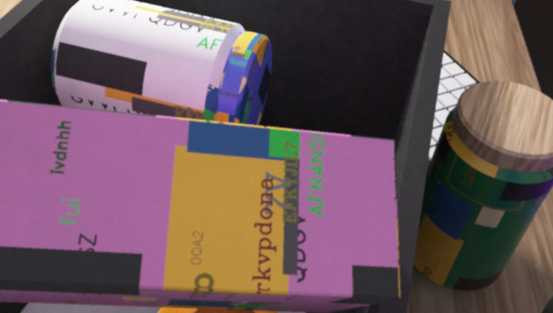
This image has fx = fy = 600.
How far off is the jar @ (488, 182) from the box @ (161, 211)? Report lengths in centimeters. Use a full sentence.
The distance from the box @ (161, 211) to the jar @ (488, 182) is 23.4 centimetres.
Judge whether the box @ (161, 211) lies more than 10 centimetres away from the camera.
yes
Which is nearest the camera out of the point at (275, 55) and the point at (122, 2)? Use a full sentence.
In the comparison between the point at (275, 55) and the point at (122, 2), the closer to the camera is the point at (122, 2).
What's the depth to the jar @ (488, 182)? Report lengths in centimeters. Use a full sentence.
Along the camera's viewing axis, the jar @ (488, 182) is 36.7 centimetres out.
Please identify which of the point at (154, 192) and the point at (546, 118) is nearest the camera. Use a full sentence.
Of the point at (154, 192) and the point at (546, 118), the lower depth value goes to the point at (154, 192).
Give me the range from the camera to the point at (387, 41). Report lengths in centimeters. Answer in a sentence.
The distance from the camera to the point at (387, 41) comes out to 44.2 centimetres.
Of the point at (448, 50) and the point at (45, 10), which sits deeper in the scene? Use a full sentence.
Looking at the point at (448, 50) and the point at (45, 10), the one further back is the point at (448, 50).
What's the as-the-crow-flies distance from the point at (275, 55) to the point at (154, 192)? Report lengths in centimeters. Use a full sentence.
As the crow flies, the point at (275, 55) to the point at (154, 192) is 29.1 centimetres.
